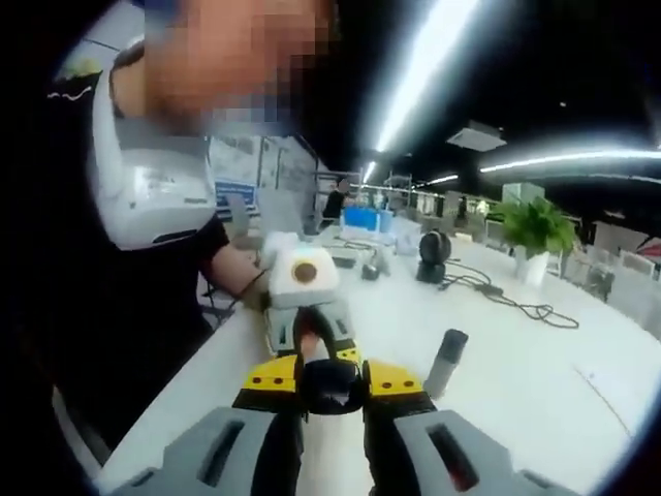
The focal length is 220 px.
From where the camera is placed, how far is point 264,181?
325.0 centimetres

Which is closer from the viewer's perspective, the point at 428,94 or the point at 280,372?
the point at 280,372

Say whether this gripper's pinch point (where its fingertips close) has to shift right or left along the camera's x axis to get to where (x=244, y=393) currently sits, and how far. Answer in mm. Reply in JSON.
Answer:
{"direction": "left", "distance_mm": 50}

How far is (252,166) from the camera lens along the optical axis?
283.6 cm

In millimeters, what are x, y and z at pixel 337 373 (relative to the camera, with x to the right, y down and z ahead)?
(-2, 59, 98)

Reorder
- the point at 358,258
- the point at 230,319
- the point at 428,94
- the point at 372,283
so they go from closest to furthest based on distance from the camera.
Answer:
the point at 230,319 → the point at 372,283 → the point at 358,258 → the point at 428,94

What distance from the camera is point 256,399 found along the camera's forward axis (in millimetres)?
65

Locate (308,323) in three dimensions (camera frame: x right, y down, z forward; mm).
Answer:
(-37, 77, 237)

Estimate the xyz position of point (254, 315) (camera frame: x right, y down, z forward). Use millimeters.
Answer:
(-152, 104, 352)

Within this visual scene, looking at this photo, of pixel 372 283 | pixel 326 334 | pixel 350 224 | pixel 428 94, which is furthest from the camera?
pixel 428 94

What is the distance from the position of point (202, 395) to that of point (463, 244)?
1549 millimetres

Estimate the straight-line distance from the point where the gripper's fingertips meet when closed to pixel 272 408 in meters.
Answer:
0.08

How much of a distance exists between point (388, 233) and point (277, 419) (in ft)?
5.03

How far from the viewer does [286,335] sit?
0.20 meters

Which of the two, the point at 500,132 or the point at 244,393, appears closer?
the point at 244,393

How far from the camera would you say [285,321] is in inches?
8.57

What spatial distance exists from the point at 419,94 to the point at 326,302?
11.887 ft

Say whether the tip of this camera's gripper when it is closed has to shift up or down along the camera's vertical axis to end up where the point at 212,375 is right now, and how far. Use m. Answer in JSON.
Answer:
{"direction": "down", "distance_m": 0.085}

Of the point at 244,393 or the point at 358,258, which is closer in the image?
the point at 244,393

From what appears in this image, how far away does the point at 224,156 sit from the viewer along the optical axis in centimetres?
215.8

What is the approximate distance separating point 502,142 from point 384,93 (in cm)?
235.8

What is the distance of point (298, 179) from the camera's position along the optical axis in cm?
470.2

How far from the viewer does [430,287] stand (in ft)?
1.76

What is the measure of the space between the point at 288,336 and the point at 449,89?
353.5 centimetres

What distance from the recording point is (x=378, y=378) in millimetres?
85

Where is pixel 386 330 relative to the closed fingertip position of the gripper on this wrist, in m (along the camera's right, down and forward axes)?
(0.063, 0.066, 0.211)

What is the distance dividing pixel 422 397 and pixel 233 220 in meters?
2.35
